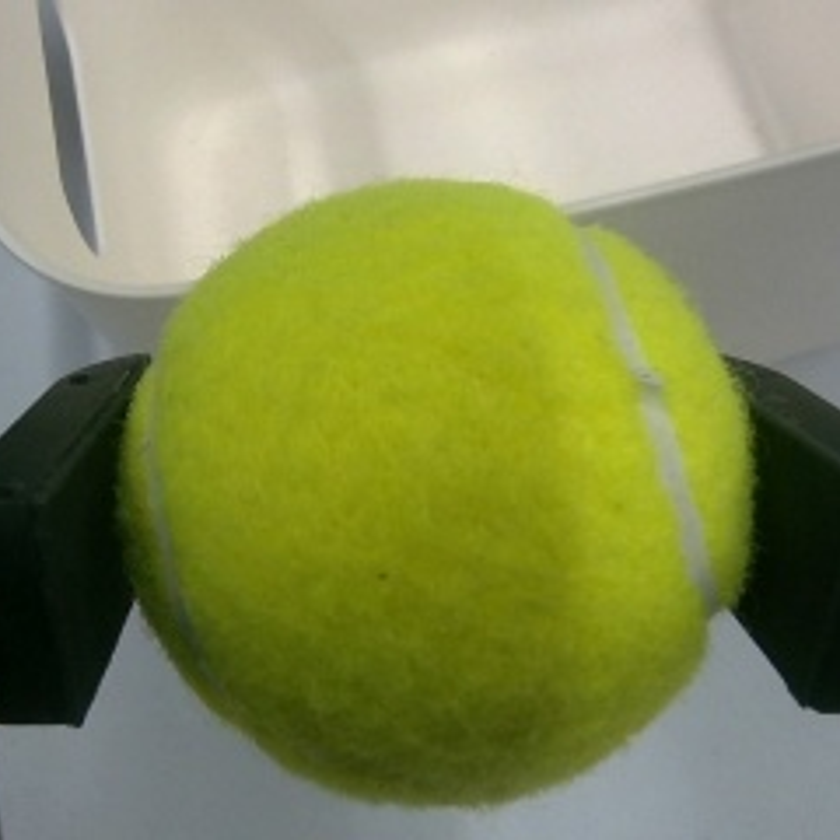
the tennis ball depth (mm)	72
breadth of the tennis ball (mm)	66
